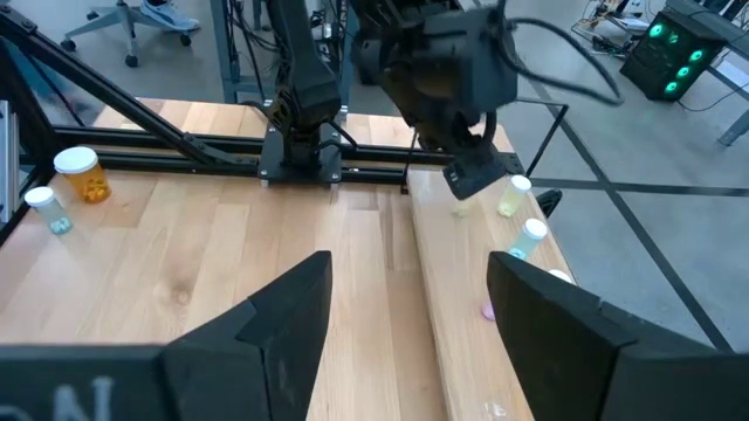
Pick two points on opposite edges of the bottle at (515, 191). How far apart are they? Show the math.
Real size ≈ 6.3 cm
Endpoints: (504, 215), (523, 176)
Size in the image = √((523 - 504)² + (215 - 176)²) = 43 px
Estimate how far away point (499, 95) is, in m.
0.300
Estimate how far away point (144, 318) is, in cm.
42.0
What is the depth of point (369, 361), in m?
0.422
